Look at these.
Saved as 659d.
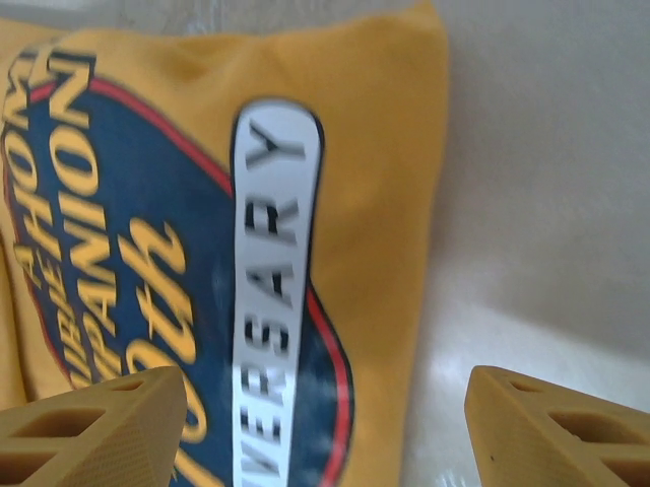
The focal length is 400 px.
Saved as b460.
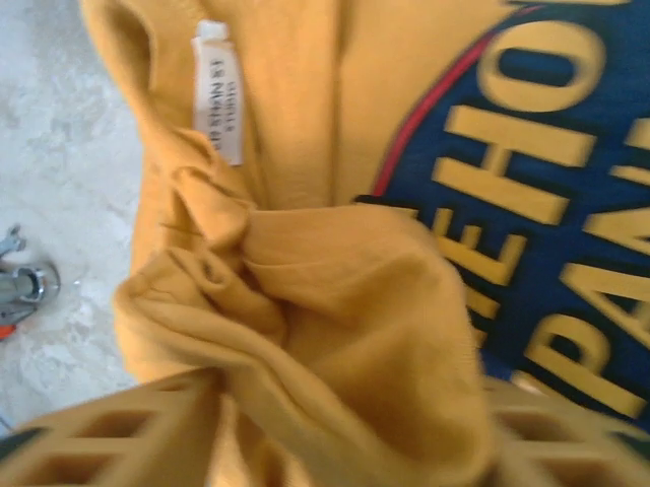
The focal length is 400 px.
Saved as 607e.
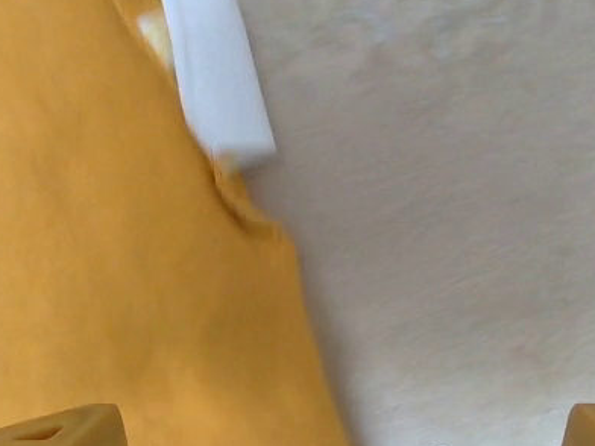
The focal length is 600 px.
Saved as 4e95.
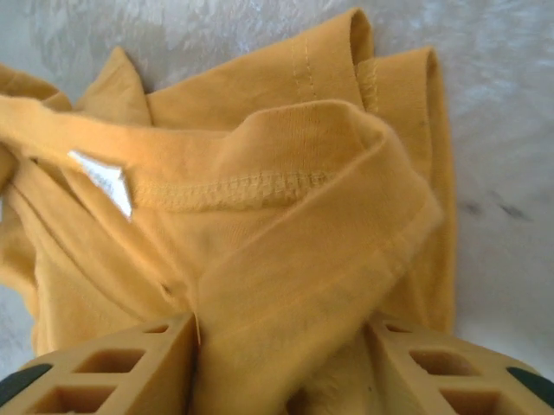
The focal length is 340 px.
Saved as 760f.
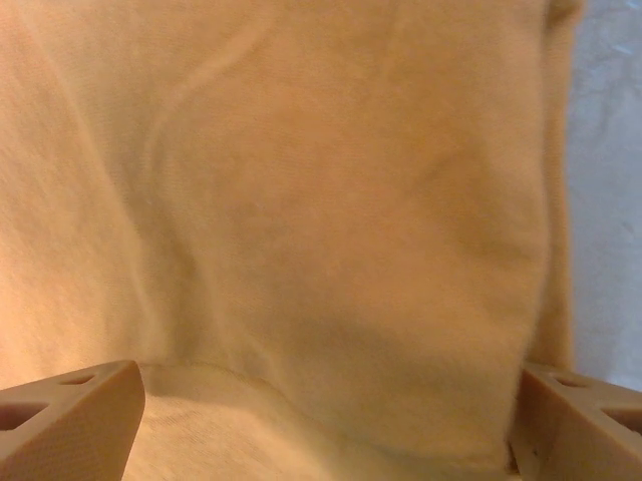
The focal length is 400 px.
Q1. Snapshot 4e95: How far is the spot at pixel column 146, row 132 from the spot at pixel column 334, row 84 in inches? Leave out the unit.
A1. 2.6

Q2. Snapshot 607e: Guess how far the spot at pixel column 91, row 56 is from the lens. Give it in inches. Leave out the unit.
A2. 4.6

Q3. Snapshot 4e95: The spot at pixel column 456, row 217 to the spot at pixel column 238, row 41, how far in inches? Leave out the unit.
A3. 4.2

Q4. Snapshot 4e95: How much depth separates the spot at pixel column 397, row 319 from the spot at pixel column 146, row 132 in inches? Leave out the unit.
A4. 1.5

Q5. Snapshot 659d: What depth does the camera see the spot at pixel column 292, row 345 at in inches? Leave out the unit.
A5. 3.8

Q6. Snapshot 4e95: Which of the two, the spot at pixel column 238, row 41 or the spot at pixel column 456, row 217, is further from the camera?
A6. spot at pixel column 238, row 41

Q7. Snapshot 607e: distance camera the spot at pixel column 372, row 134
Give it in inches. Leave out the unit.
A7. 4.5

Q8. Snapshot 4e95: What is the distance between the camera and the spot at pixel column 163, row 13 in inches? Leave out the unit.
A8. 6.5

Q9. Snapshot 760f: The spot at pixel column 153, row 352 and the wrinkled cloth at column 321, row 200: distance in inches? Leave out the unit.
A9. 2.7

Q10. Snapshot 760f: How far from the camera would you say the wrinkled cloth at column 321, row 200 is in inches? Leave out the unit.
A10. 3.8

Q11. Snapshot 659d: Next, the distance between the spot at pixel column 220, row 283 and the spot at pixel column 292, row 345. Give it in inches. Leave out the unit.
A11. 0.9

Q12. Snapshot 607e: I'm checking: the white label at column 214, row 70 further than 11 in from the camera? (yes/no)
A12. no

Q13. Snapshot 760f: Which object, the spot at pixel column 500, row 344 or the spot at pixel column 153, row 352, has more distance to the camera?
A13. spot at pixel column 153, row 352

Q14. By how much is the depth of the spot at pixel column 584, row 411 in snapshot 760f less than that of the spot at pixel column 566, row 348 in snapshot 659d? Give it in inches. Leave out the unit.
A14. 1.4

